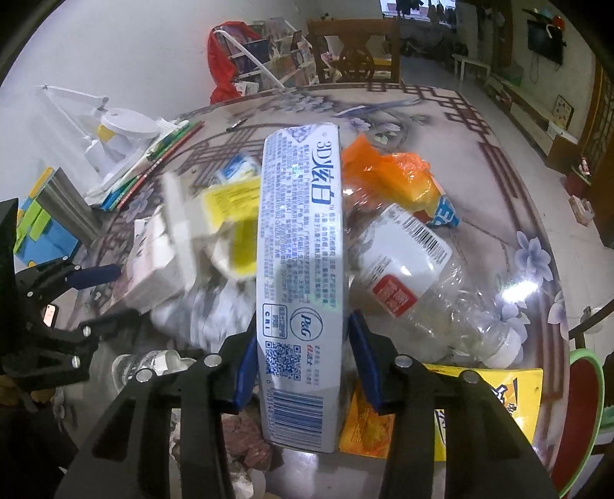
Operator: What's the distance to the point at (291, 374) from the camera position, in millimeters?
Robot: Around 88 mm
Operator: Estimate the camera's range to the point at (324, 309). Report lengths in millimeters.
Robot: Around 83 mm
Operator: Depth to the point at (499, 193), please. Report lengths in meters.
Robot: Around 0.202 m
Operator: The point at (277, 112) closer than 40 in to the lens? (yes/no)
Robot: Yes
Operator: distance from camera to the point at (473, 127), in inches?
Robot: Around 11.3 in
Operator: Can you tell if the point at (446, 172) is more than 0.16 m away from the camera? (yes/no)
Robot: Yes
